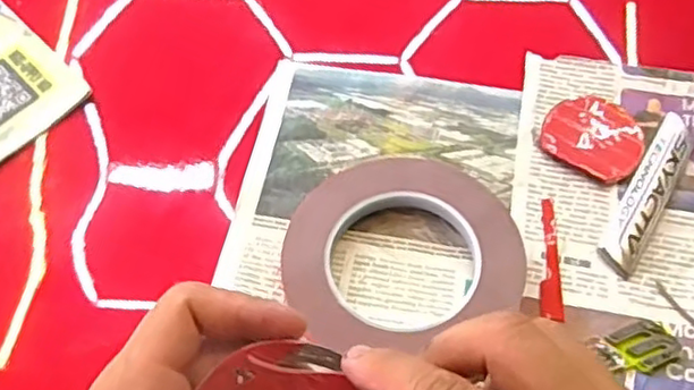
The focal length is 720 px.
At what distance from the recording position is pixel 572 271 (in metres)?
0.385

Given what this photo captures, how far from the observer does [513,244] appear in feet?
1.230

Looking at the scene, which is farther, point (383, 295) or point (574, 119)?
point (574, 119)

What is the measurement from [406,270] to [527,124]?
0.121 meters

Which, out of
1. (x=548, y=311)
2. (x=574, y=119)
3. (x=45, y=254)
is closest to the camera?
(x=548, y=311)

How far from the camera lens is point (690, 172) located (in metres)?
0.413

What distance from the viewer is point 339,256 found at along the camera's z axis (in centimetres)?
39.2

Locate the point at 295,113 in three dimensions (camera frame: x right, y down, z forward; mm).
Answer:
(-32, -50, 441)

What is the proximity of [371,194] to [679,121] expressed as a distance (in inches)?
7.48

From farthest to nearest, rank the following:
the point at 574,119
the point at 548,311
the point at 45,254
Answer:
the point at 45,254 > the point at 574,119 > the point at 548,311

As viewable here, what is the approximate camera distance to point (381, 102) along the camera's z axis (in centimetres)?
44.2

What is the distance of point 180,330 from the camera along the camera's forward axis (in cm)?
26.1

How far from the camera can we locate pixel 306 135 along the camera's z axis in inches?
17.06

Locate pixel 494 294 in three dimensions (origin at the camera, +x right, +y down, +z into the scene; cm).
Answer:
(7.4, 5.0, 36.2)

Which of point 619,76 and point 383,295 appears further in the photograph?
point 619,76

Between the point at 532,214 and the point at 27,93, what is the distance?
32.1cm

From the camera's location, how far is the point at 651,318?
37.1cm

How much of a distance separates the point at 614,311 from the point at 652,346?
0.026 meters

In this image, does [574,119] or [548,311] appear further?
[574,119]

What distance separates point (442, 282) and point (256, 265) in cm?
10.0

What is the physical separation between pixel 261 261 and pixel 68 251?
6.88 inches

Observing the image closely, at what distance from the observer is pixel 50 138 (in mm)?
447

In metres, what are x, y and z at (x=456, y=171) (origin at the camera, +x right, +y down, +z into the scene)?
(0.062, -0.013, 0.410)
